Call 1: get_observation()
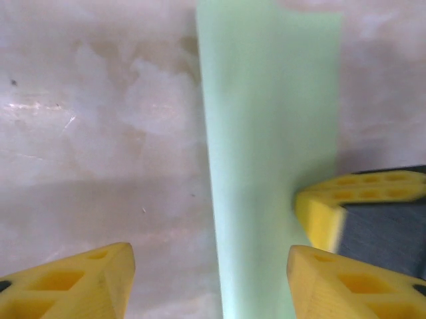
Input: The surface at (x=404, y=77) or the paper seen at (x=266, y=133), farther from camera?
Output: the surface at (x=404, y=77)
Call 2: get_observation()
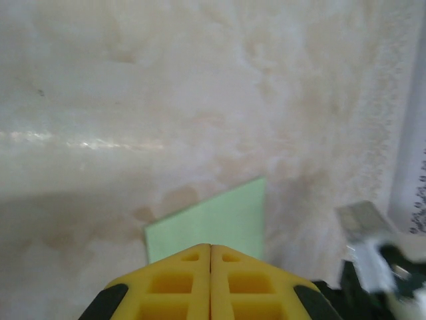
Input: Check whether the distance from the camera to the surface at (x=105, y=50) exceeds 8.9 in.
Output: no
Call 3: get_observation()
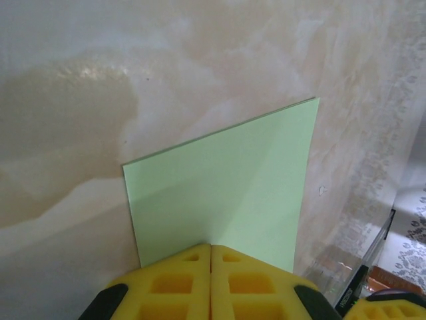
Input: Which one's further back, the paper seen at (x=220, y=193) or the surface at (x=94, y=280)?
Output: the paper seen at (x=220, y=193)
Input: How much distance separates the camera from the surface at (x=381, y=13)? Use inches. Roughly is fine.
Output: about 6 in
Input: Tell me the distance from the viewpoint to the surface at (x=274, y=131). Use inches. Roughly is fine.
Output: about 4 in
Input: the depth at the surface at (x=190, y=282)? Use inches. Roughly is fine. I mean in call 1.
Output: about 6 in
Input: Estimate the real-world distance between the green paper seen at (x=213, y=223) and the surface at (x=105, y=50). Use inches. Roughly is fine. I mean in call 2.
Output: about 4 in
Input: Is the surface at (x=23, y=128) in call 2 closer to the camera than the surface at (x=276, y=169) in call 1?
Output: yes
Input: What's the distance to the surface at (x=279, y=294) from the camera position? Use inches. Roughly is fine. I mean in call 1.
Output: about 7 in
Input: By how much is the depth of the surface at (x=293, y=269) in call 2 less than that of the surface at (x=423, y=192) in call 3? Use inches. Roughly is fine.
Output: 11 in
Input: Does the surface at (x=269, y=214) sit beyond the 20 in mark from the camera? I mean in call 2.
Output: no
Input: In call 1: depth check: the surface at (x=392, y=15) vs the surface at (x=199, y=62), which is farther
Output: the surface at (x=392, y=15)
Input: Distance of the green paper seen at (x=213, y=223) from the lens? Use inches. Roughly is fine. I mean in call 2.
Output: about 6 in
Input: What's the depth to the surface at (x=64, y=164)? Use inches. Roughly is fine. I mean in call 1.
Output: about 4 in
